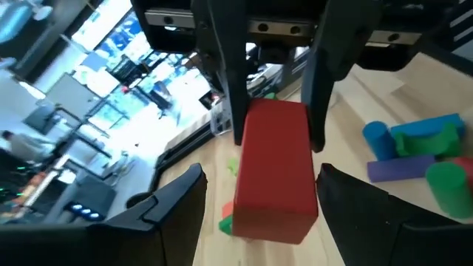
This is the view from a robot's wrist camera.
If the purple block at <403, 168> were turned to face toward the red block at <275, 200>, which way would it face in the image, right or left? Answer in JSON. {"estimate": "left"}
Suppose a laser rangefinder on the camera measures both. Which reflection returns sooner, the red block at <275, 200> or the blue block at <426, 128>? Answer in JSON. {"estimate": "the red block"}
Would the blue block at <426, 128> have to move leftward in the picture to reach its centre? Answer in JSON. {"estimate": "yes"}
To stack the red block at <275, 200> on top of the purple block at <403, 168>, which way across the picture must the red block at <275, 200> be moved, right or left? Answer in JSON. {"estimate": "right"}
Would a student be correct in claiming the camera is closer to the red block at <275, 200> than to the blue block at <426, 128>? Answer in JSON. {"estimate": "yes"}
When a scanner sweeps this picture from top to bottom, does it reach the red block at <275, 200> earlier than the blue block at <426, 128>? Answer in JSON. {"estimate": "no"}
